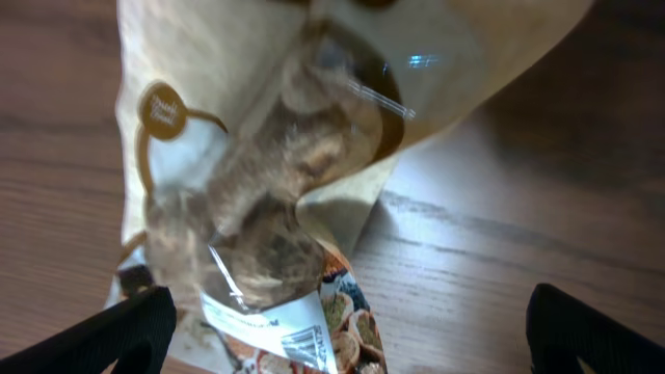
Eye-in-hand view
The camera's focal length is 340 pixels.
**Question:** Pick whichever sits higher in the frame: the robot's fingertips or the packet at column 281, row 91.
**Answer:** The packet at column 281, row 91.

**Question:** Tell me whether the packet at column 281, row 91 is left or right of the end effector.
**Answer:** Left.

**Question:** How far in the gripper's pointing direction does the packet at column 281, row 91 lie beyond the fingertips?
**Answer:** 1.1 in.

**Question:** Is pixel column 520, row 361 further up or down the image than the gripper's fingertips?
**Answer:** Down.

